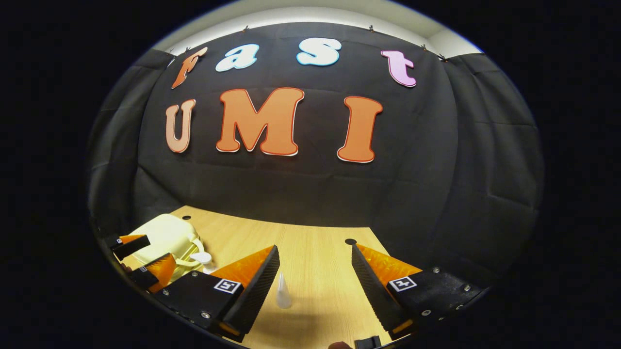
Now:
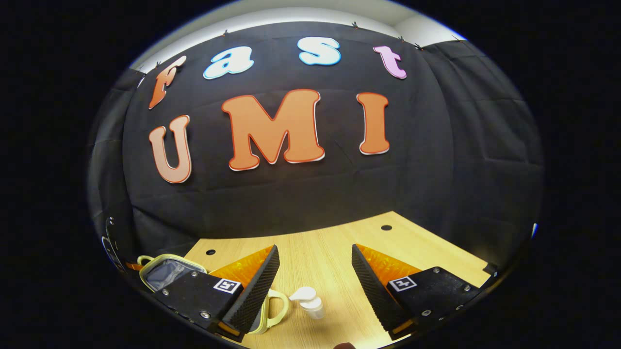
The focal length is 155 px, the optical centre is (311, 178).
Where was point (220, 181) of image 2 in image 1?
[207, 158]
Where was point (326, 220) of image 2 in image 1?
[291, 217]
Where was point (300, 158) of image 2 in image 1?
[273, 151]
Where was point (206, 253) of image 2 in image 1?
[183, 217]
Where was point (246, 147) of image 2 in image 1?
[231, 133]
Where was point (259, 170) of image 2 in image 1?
[239, 155]
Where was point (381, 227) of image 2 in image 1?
[345, 239]
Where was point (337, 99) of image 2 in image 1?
[324, 100]
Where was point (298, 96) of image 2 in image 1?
[283, 94]
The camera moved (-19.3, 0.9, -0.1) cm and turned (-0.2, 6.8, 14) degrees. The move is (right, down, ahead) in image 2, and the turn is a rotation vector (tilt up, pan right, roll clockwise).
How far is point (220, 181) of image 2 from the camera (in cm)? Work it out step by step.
In image 1: (207, 158)
Lens distortion: too large to triangulate
Depth by eye ≈ 52.4 cm
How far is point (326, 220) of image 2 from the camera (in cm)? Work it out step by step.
In image 1: (291, 217)
Lens distortion: too large to triangulate
Depth by eye ≈ 68.2 cm
